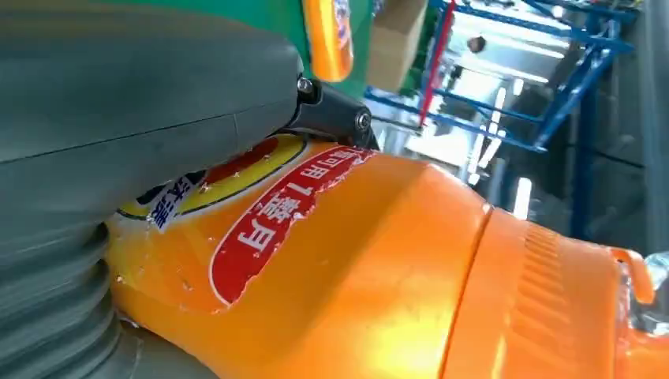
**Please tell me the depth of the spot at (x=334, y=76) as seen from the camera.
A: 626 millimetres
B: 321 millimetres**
A

